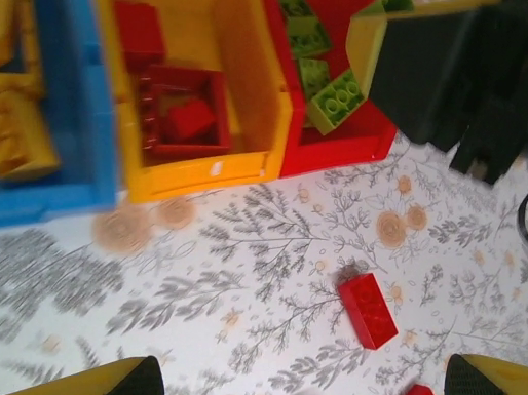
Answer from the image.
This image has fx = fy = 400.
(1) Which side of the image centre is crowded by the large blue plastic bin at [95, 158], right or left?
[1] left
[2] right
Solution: 1
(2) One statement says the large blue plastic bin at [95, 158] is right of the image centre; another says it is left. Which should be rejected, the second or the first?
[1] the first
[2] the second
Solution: 1
